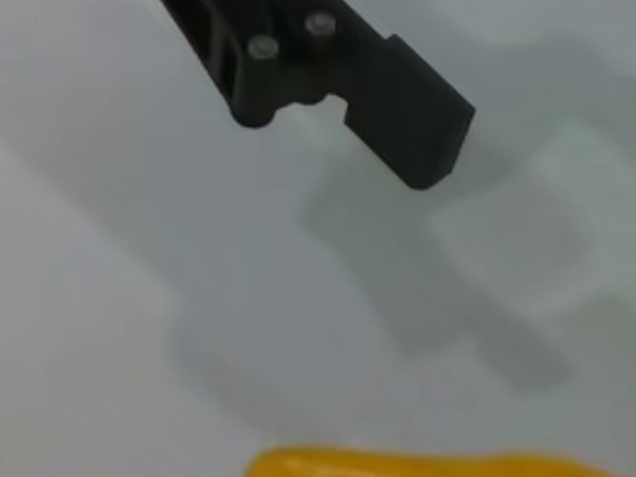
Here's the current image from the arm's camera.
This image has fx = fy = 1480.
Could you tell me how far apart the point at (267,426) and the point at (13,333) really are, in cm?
About 6.8 centimetres.
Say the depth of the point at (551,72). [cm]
About 40.9 centimetres.
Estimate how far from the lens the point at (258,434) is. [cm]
About 34.0 centimetres.
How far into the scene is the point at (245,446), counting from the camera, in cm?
About 33.8 centimetres.
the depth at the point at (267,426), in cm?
About 34.1 centimetres.
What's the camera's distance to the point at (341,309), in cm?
About 36.1 centimetres.
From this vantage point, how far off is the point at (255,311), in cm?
About 36.2 centimetres.
